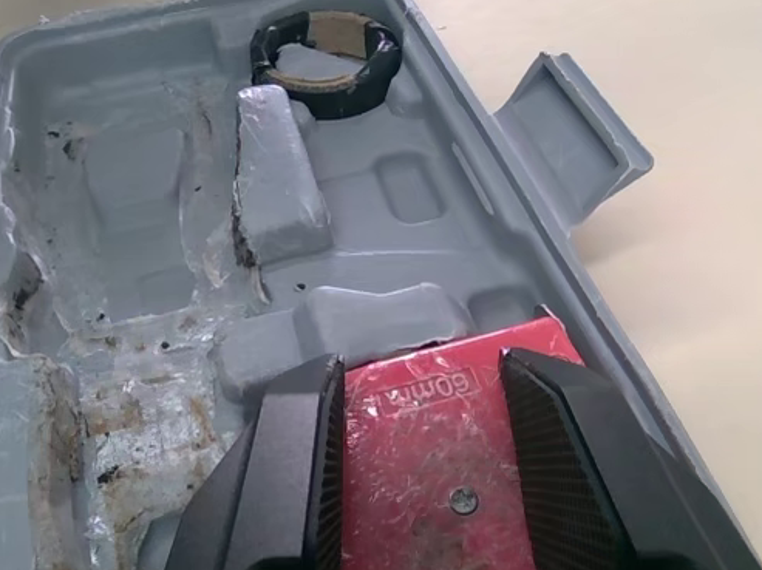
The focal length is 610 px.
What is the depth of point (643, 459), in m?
0.069
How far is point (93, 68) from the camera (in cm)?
18.0
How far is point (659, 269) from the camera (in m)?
0.149
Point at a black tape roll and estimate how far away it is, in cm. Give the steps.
Pixel: (339, 33)
Edge pixels: (252, 65), (399, 65)
Size in pixels = 399 - 252 = 147 px
Real size ≈ 4.2 cm
Depth = focal length × real size / size in pixels = 610 × 4.2 / 147 = 17.4 cm
